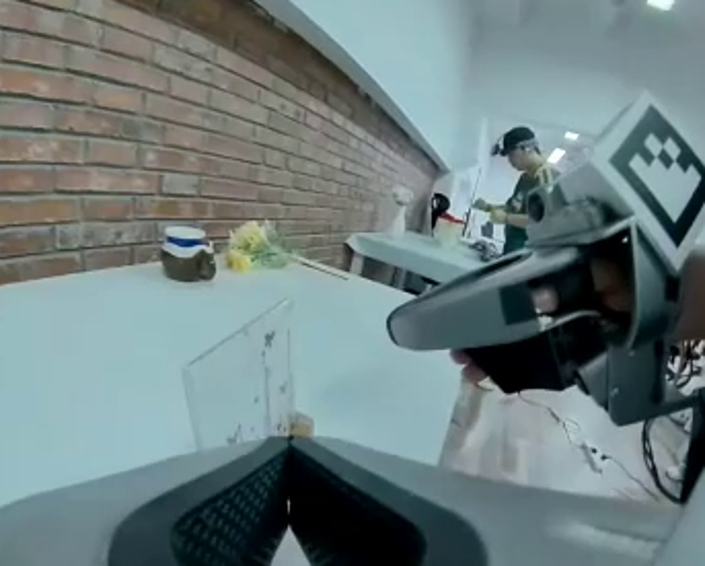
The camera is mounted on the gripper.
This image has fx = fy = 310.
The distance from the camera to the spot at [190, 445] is 20.9 centimeters.
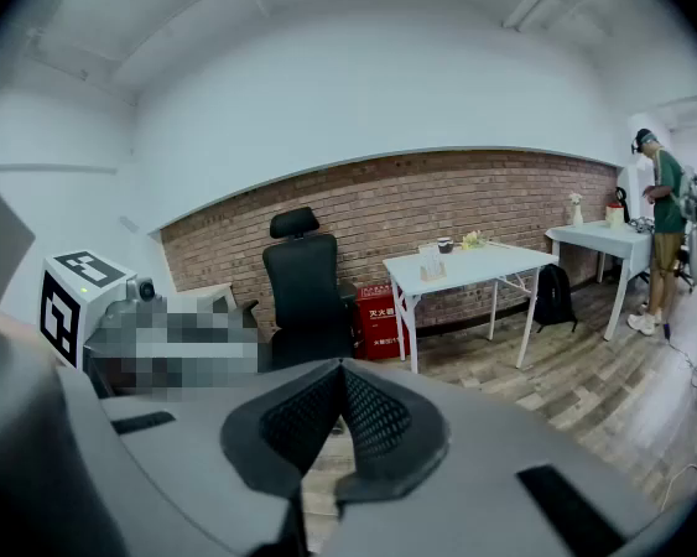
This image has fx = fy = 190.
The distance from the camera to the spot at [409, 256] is 117.9 centimeters.
